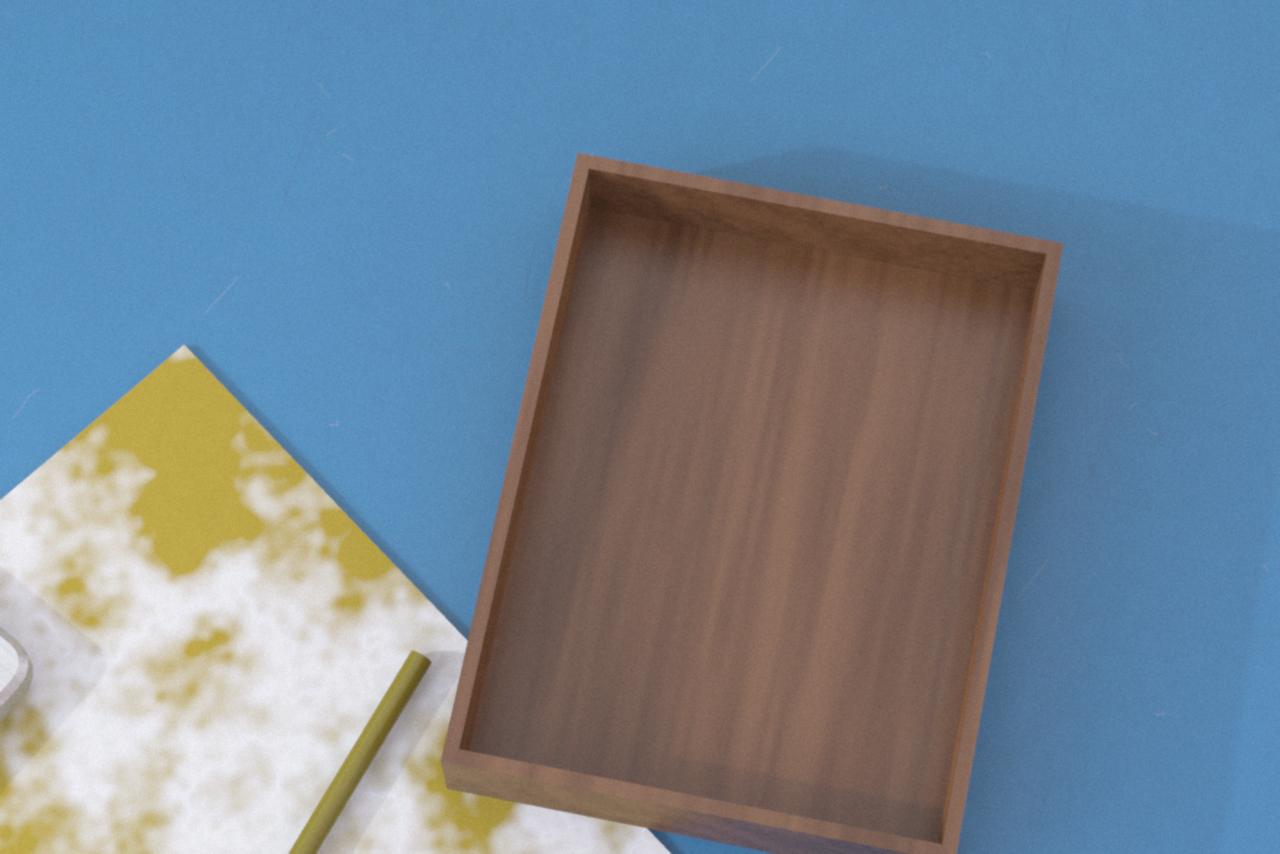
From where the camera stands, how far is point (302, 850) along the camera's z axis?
86.9cm

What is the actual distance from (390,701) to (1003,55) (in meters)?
0.239

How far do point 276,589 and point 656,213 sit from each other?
138 millimetres

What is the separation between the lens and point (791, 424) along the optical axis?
0.908m

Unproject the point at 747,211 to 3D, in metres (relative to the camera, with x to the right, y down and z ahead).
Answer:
(0.027, -0.055, 0.909)

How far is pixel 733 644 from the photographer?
890 mm

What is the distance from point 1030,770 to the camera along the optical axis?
2.901 ft

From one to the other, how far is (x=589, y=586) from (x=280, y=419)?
9.2 cm

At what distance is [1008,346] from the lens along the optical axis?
915mm

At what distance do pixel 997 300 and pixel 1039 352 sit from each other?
0.036 m

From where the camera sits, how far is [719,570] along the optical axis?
89.6 centimetres

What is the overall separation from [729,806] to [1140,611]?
0.404 feet

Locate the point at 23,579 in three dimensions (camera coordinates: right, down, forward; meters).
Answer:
(-0.155, 0.038, 0.898)

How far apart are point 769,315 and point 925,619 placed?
0.090 meters

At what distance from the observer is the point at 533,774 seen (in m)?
0.852

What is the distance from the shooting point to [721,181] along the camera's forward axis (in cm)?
90.2

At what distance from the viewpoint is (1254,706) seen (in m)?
0.890

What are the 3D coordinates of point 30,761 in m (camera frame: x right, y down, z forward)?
(-0.151, 0.083, 0.883)
